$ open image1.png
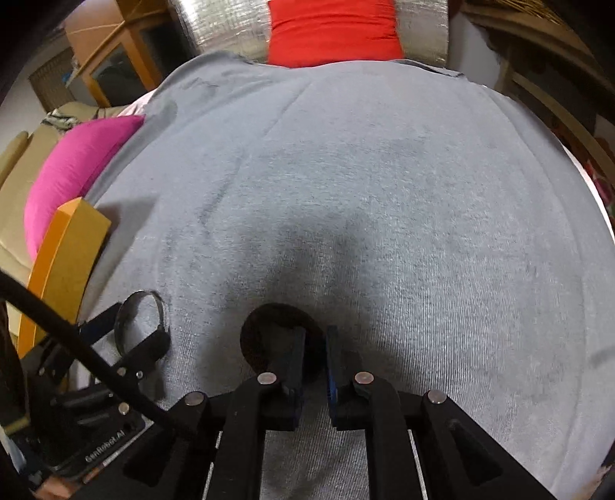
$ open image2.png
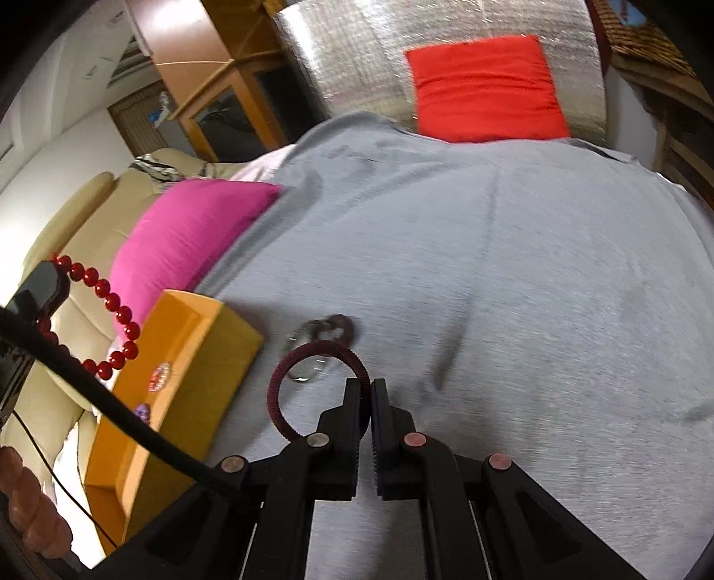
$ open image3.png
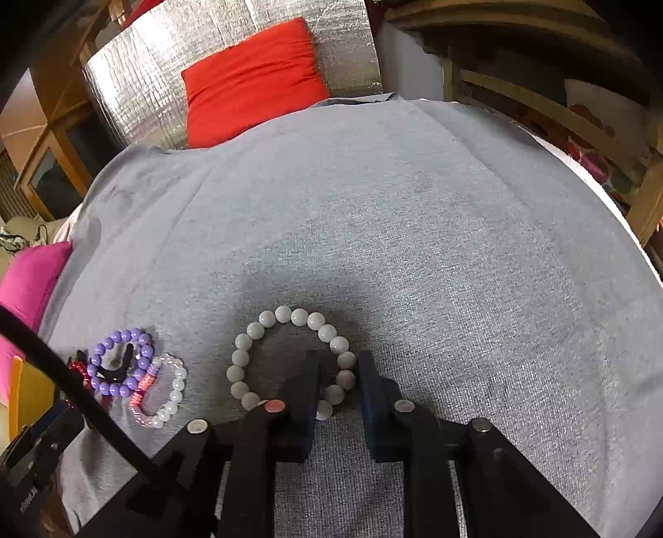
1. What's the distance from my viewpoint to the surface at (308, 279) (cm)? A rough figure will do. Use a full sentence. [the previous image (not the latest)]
The z-distance from the camera to the surface at (308, 279) is 32cm.
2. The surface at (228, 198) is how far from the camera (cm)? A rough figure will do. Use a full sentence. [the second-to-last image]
In camera coordinates, the surface at (228, 198) has a depth of 41cm.
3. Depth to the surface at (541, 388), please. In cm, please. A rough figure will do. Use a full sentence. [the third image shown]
Seen from the camera, the surface at (541, 388) lies at a depth of 9cm.
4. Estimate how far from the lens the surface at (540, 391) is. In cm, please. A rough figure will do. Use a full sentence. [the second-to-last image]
The surface at (540, 391) sits 15cm from the camera.
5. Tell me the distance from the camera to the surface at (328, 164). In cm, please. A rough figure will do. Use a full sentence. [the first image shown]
The z-distance from the camera to the surface at (328, 164) is 19cm.
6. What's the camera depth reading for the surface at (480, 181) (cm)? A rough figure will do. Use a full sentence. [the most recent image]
In camera coordinates, the surface at (480, 181) has a depth of 18cm.
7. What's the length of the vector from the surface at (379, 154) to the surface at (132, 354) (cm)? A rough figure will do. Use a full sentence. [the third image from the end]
The surface at (379, 154) and the surface at (132, 354) are 24cm apart.
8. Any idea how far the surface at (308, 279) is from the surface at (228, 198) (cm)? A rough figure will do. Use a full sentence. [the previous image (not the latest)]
The distance separating the surface at (308, 279) and the surface at (228, 198) is roughly 25cm.
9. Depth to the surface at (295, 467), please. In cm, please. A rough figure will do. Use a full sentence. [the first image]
The distance between the lens and the surface at (295, 467) is 9cm.
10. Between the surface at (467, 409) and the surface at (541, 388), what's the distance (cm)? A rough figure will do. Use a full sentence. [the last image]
A straight line from the surface at (467, 409) to the surface at (541, 388) would be 4cm long.
